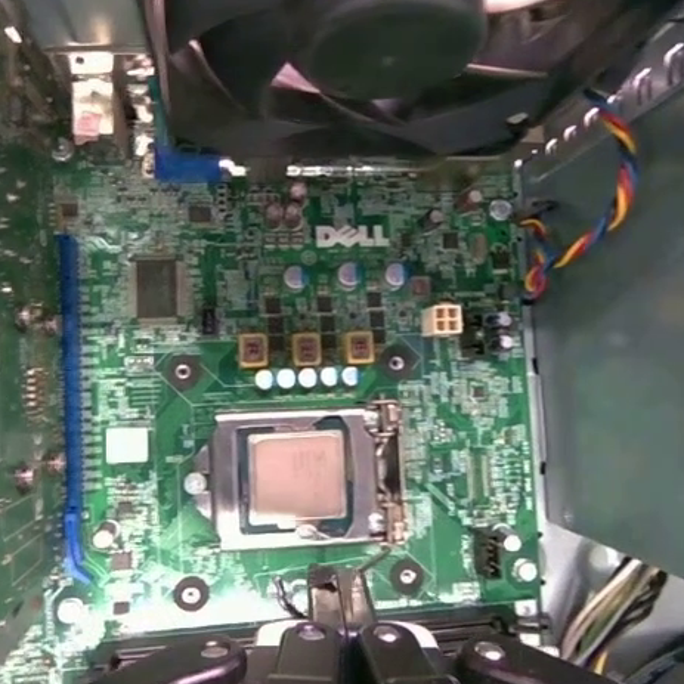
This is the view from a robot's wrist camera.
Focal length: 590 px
Does the part of the motherboard @ x=149, y=396 lie within pixel columns 0 to width / 2?

yes

Is the motherboard @ x=149, y=396 farther from the left or right edge of the photo?

right

